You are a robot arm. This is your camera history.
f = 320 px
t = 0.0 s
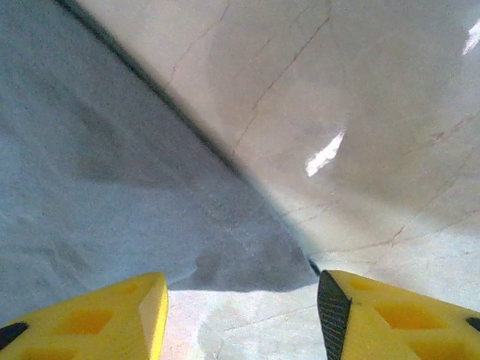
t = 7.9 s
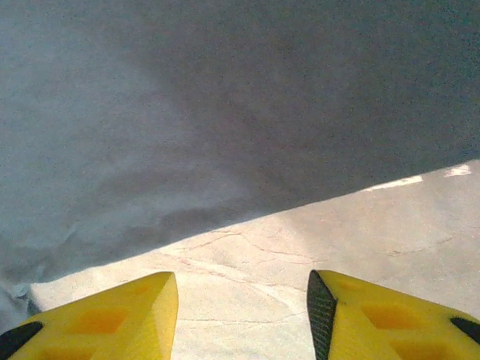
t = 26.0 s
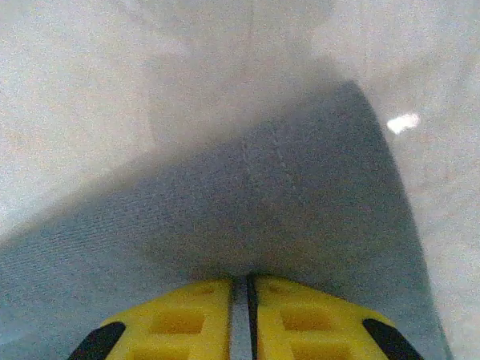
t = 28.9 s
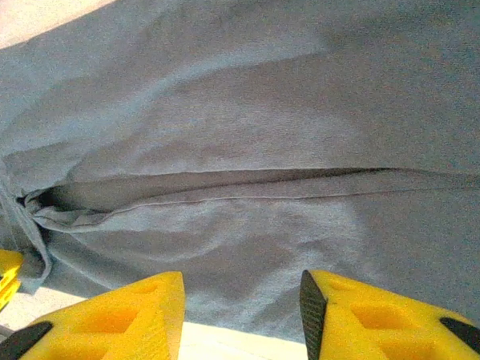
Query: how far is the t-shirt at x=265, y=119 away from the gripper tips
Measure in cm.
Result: ~11.1 cm
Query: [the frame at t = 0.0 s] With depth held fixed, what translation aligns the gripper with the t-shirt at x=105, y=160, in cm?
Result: 4.9 cm left, 2.5 cm up
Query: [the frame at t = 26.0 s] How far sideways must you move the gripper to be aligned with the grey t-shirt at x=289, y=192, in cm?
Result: 1.1 cm right
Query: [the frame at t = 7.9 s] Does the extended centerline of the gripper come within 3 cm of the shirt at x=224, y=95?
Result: no
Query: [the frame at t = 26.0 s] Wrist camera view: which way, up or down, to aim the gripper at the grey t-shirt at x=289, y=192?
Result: up
